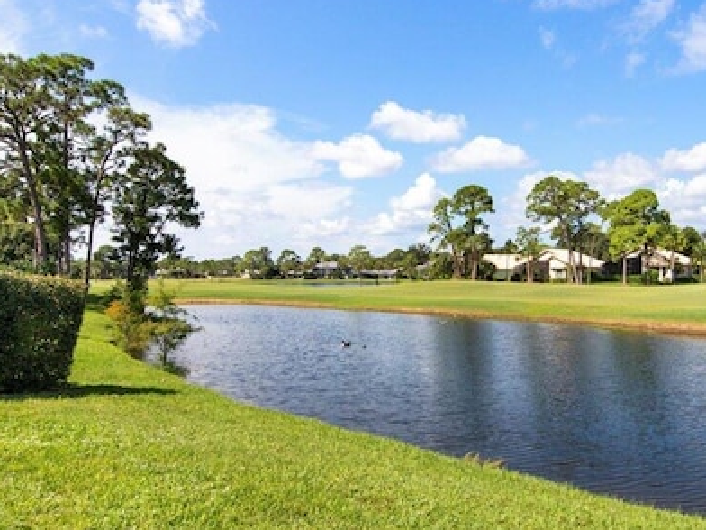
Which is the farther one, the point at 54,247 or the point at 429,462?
the point at 54,247

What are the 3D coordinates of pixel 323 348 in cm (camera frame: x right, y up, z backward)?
(-139, -424, -3287)

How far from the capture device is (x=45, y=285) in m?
11.8

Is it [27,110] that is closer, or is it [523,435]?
[523,435]

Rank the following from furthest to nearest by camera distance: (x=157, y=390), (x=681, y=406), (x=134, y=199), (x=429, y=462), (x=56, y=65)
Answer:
(x=134, y=199) → (x=56, y=65) → (x=681, y=406) → (x=157, y=390) → (x=429, y=462)

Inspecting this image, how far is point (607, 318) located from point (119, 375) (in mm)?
34560

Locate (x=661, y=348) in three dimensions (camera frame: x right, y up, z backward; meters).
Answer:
(14.72, -4.02, -29.02)

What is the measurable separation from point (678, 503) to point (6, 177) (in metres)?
43.2

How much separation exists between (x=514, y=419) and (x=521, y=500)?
9.45 m

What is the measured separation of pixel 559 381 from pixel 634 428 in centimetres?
642

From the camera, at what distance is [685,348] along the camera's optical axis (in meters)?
28.7

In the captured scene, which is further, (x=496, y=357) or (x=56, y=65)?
(x=56, y=65)

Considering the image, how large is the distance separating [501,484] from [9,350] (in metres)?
8.08

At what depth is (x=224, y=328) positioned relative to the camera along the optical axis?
147ft

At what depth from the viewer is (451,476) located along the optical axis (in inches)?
347

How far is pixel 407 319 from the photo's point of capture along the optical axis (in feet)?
166

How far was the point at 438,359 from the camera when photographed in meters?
28.2

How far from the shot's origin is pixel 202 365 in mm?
28014

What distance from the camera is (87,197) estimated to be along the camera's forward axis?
45.6 metres

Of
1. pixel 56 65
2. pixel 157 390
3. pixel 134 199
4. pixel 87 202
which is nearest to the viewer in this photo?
pixel 157 390

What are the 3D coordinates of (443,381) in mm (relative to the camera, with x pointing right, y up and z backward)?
(3258, -4122, -22513)

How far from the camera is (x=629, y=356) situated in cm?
2714

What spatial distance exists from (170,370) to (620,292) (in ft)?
153
